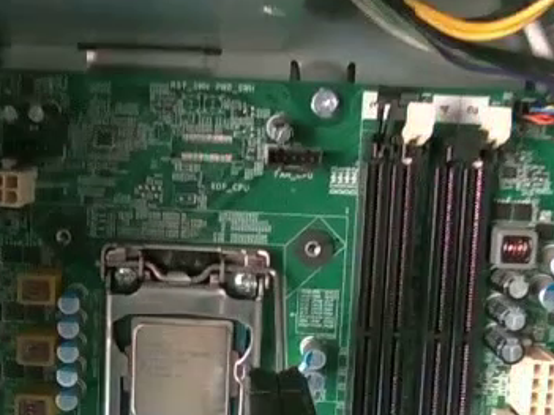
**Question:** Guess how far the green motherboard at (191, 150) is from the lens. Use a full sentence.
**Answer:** The distance from the camera to the green motherboard at (191, 150) is 18.8 cm.

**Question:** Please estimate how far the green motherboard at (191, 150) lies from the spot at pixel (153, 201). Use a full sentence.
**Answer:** The direct distance between the green motherboard at (191, 150) and the spot at pixel (153, 201) works out to 1.9 cm.

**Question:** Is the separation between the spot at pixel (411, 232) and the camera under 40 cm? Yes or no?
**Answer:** Yes.

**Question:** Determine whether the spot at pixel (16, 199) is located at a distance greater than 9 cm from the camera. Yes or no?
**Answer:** Yes.

